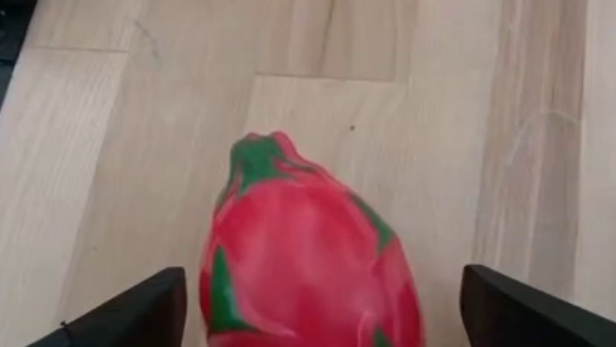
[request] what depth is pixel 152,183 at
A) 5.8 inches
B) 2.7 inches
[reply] A)
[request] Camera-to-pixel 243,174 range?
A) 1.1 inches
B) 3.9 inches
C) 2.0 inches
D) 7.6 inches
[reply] B)
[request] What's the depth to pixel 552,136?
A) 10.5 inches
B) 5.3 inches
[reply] B)
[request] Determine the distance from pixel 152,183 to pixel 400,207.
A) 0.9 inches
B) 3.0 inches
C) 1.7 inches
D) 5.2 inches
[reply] B)
